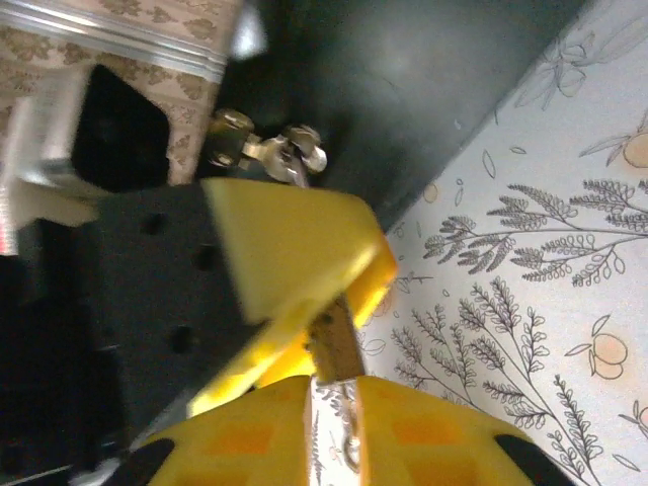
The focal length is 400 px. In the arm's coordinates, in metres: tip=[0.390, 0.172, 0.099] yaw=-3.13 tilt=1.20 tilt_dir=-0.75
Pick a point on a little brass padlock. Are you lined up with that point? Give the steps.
Little brass padlock: pixel (335, 344)
Where the gripper would land if lowered straight down: (331, 393)
Offset right in the picture ≈ 0.000 m
Offset up in the picture ≈ 0.012 m
Picture right, in the arm's axes = (cos(yaw), sin(yaw)) = (cos(-3.13), sin(-3.13)) = (-1.000, -0.012)
Picture up, in the arm's axes = (-sin(yaw), cos(yaw)) = (0.012, -1.000)
Move = offset right * picture right + offset up * picture up = 0.000 * (-1.000, -0.012) + 0.012 * (0.012, -1.000) = (0.000, -0.012) m
Target = tip + move = (0.390, 0.172) + (0.000, -0.012) = (0.390, 0.160) m
Distance to move = sqrt(0.000^2 + (-0.012)^2) = 0.012 m
Lined up (within 0.02 m)? 0.012 < 0.02, so yes
